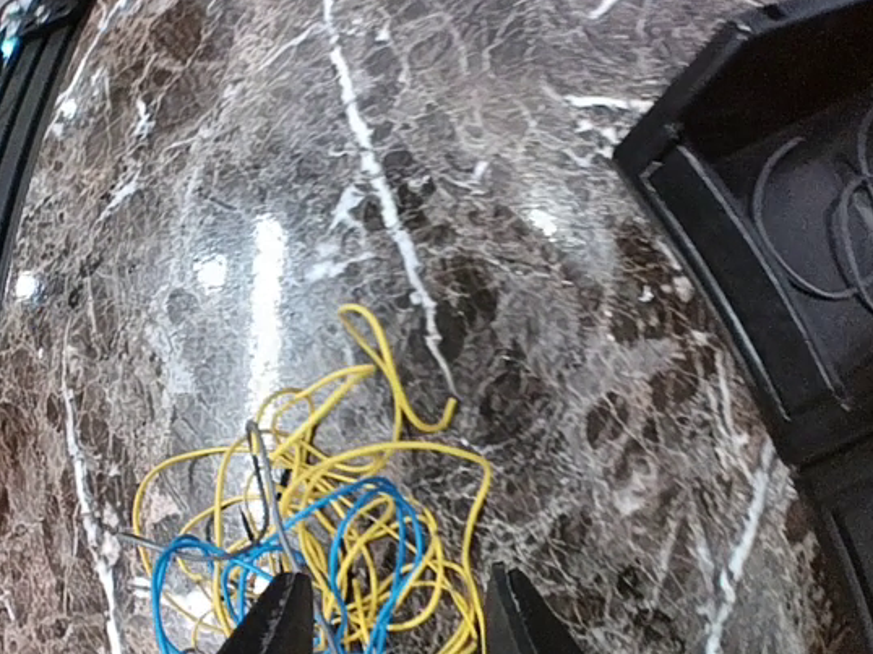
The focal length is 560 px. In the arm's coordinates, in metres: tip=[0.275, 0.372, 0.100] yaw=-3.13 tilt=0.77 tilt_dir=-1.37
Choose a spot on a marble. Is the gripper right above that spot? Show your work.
Marble: at (317, 117)
Where the gripper would land: (442, 552)
Error right in the image ≈ -0.054 m
Error up in the image ≈ 0.180 m
Image right, in the arm's axes = (cos(yaw), sin(yaw)) = (cos(-3.13), sin(-3.13)) = (-1.000, -0.012)
Image up, in the arm's axes = (-sin(yaw), cos(yaw)) = (0.012, -1.000)
Move = error right × image right + error up × image up = -0.054 × (-1.000, -0.012) + 0.180 × (0.012, -1.000) = (0.056, -0.179) m
Goal = tip + move = (0.275, 0.372) + (0.056, -0.179) = (0.331, 0.193) m
Distance to move = √(0.056² + (-0.179)²) = 0.188 m
Lined up (within 0.02 m)? 0.188 ≥ 0.02, so no
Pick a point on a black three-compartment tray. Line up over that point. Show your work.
Black three-compartment tray: at (778, 163)
Where the gripper would land: (442, 552)
Error right in the image ≈ 0.145 m
Error up in the image ≈ 0.137 m
Image right, in the arm's axes = (cos(yaw), sin(yaw)) = (cos(-3.13), sin(-3.13)) = (-1.000, -0.012)
Image up, in the arm's axes = (-sin(yaw), cos(yaw)) = (0.012, -1.000)
Move = error right × image right + error up × image up = 0.145 × (-1.000, -0.012) + 0.137 × (0.012, -1.000) = (-0.143, -0.139) m
Goal = tip + move = (0.275, 0.372) + (-0.143, -0.139) = (0.132, 0.233) m
Distance to move = √((-0.143)² + (-0.139)²) = 0.199 m
Already lined up (within 0.02 m)? 0.199 ≥ 0.02, so no
